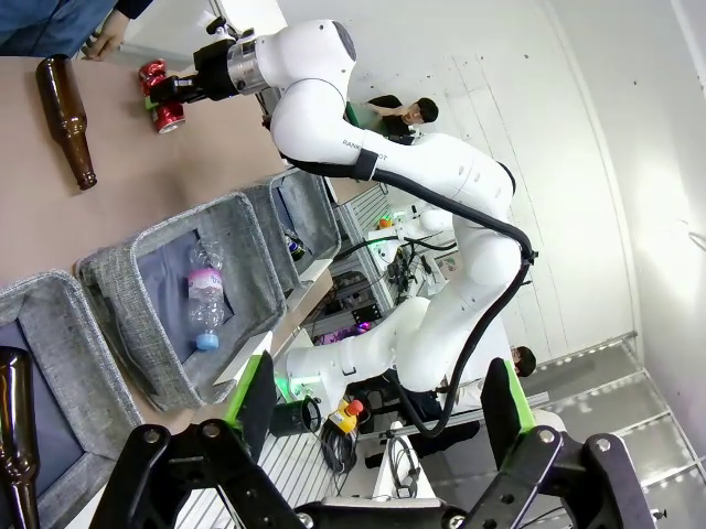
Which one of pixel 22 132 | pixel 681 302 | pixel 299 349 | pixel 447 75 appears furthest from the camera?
pixel 447 75

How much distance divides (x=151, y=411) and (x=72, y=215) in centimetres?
27.0

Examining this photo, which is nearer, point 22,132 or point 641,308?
point 22,132

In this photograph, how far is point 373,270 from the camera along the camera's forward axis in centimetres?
209.5

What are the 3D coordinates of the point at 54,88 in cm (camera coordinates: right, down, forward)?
(-38.2, -23.3, 37.1)

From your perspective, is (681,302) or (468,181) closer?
(468,181)

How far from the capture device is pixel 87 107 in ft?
1.530

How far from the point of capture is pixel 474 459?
3.026m

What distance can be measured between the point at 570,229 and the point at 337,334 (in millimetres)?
2093

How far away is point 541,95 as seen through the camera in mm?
2617

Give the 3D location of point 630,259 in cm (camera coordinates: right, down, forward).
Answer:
(230.9, -9.1, 277.3)

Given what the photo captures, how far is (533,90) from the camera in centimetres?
261.8

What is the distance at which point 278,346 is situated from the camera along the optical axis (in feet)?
2.507

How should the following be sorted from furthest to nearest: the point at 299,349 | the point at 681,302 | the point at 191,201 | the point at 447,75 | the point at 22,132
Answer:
the point at 447,75 → the point at 681,302 → the point at 299,349 → the point at 191,201 → the point at 22,132

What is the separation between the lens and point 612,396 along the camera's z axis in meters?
2.719

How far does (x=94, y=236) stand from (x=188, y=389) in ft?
0.771

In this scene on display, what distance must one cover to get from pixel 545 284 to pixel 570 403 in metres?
1.037

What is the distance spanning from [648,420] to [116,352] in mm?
3396

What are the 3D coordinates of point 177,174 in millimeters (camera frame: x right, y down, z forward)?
(-303, -165, 631)

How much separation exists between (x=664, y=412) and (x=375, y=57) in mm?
3608

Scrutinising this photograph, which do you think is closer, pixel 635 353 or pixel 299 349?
pixel 299 349

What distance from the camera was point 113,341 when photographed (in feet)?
1.368

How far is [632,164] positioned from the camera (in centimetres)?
230.6
